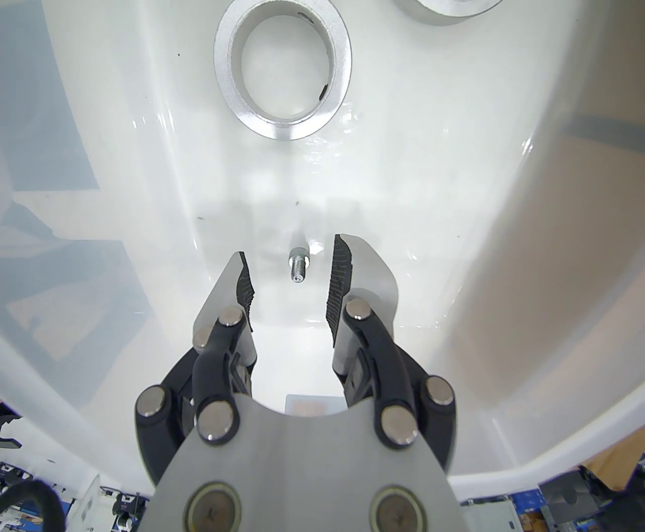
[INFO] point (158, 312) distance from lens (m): 0.177
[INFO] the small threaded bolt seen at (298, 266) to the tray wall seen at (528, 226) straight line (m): 0.119
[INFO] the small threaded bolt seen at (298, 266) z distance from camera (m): 0.137
